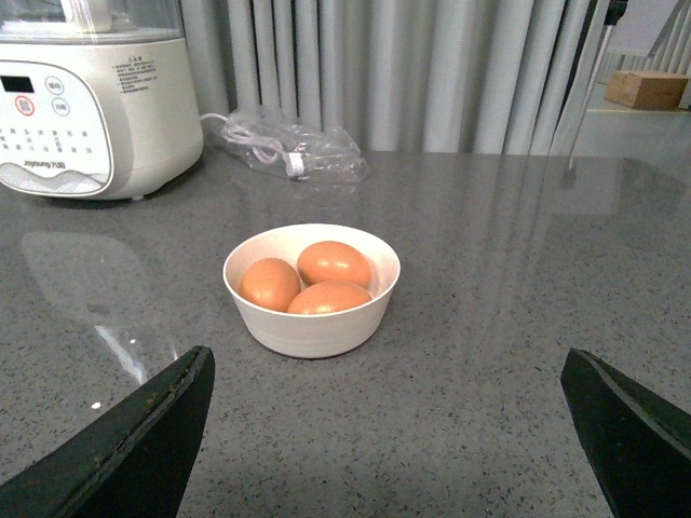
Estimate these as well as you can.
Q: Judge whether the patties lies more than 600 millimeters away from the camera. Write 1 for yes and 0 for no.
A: No patties in view
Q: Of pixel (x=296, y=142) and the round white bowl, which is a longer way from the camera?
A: Pixel (x=296, y=142)
